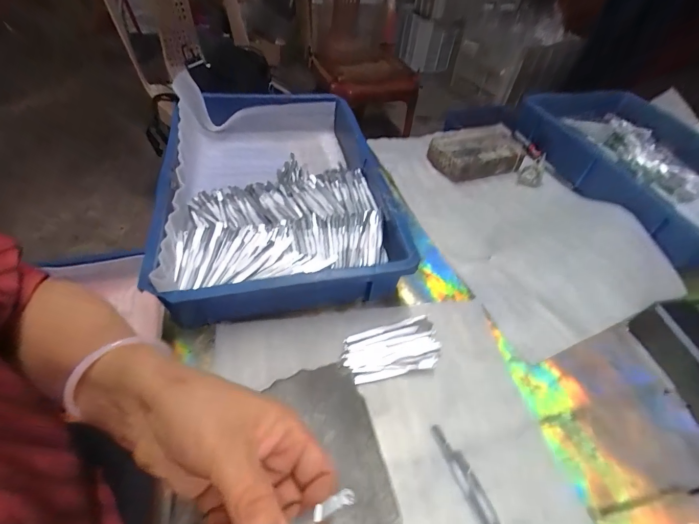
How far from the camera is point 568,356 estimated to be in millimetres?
400

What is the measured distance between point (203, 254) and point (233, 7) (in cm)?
122.7

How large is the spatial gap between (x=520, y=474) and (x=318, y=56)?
1501 mm

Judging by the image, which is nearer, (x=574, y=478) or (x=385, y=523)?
(x=385, y=523)

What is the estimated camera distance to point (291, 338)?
38.5 cm

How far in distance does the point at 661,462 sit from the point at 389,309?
0.994 feet

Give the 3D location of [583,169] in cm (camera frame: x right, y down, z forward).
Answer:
(40.1, -15.9, 58.4)

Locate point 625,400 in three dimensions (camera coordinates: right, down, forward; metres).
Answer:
(0.301, 0.151, 0.372)

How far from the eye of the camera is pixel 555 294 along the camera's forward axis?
437 mm

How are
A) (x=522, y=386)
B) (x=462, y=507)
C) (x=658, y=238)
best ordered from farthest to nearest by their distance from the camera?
(x=658, y=238) → (x=522, y=386) → (x=462, y=507)

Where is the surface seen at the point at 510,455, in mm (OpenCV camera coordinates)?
(151, 182, 320)

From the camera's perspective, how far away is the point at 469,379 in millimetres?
362

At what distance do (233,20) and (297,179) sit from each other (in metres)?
1.09

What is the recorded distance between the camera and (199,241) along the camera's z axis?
400mm

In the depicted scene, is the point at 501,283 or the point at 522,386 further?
the point at 501,283

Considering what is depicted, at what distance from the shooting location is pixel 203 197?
1.609 ft

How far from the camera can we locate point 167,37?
1123 millimetres

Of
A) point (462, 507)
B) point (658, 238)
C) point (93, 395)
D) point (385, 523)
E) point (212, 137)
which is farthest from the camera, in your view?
point (212, 137)

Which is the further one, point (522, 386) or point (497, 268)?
point (497, 268)

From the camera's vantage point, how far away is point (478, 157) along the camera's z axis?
1.973 ft

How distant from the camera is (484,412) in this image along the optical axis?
1.123 ft

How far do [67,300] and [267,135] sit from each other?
46.0 centimetres

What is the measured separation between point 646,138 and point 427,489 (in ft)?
2.85
